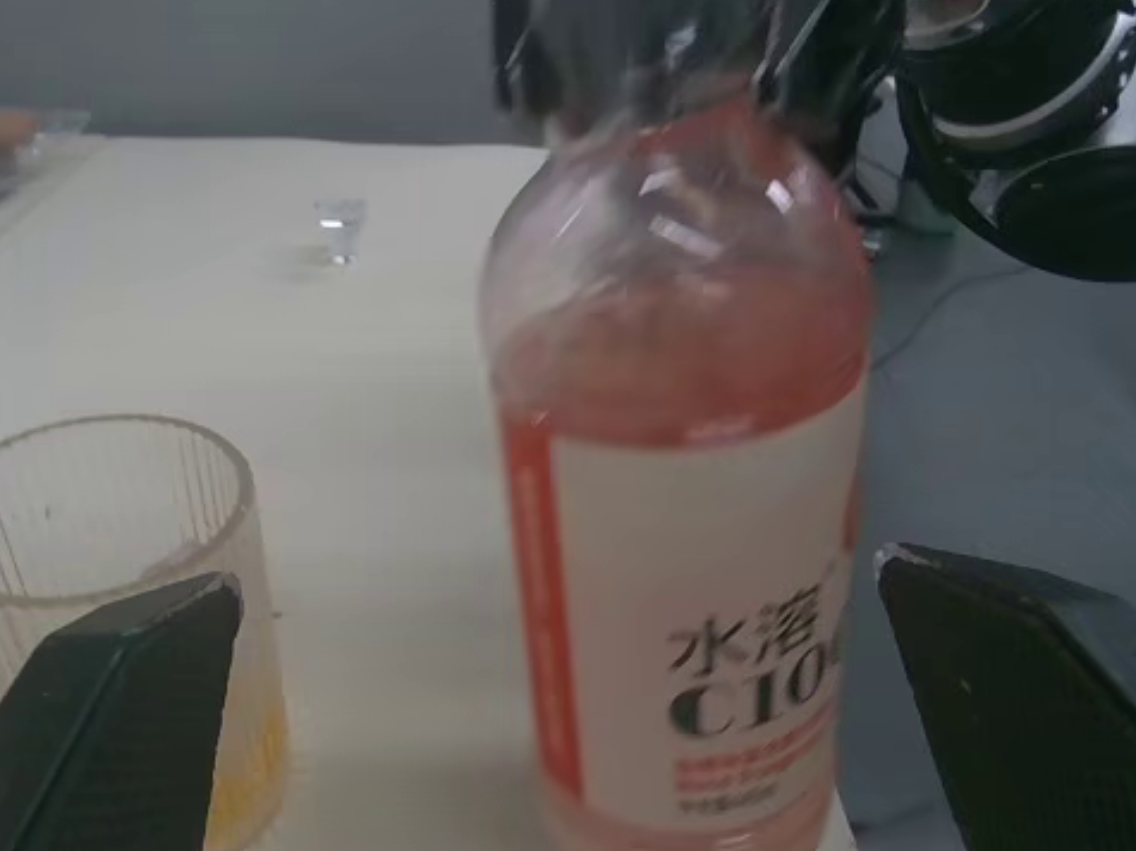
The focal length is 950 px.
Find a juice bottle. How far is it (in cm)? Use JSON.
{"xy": [678, 295], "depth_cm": 13.8}
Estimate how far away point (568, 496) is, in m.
0.155
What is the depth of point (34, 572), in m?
0.216
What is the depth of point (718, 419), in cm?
14.1
